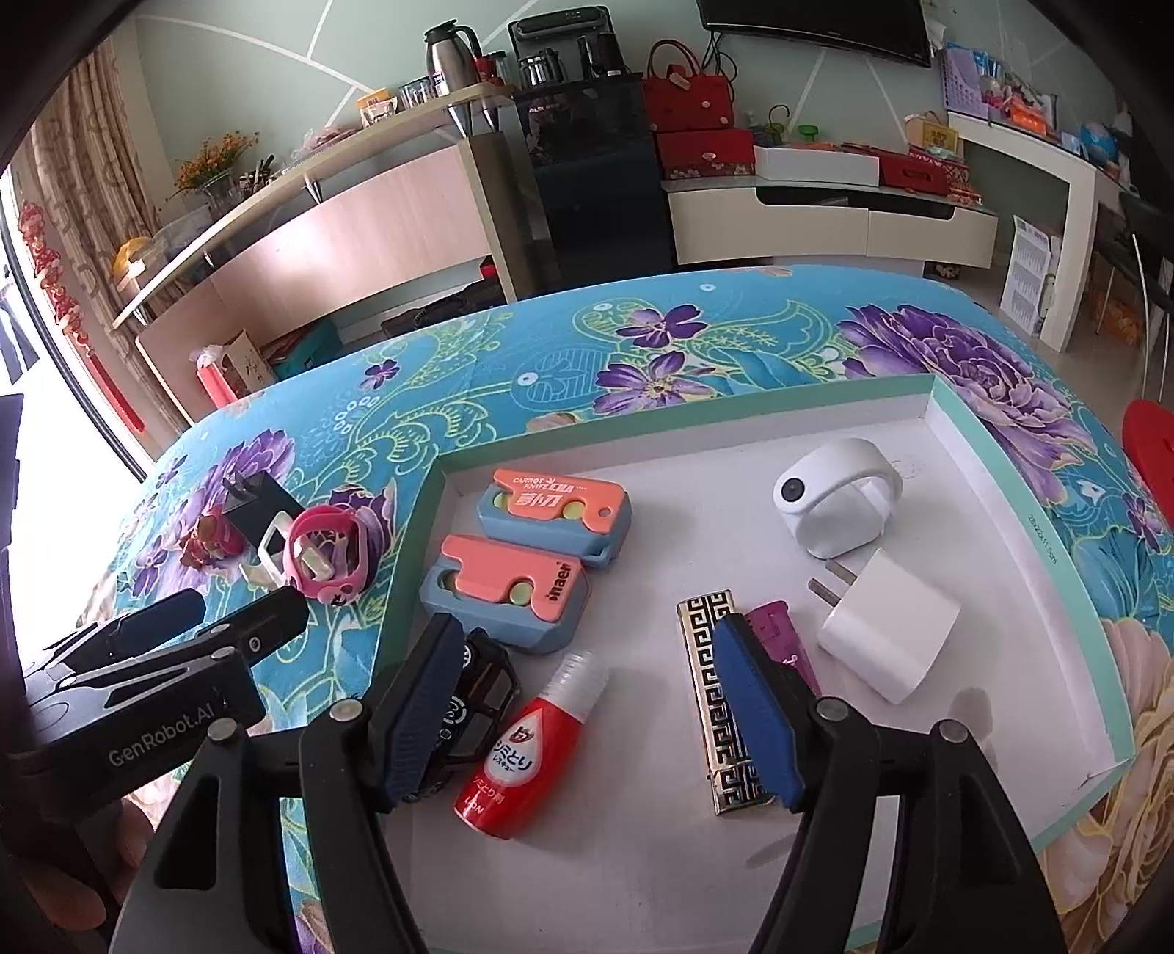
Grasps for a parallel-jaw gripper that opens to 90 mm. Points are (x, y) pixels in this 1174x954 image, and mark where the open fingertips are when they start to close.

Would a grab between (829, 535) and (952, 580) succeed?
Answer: No

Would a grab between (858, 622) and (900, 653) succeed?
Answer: No

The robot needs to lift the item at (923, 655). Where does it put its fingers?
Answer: [[853, 741], [896, 550]]

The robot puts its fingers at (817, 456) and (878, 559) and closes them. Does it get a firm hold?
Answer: Yes

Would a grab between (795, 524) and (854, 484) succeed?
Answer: No

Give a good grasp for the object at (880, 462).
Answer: [[779, 461], [882, 565]]

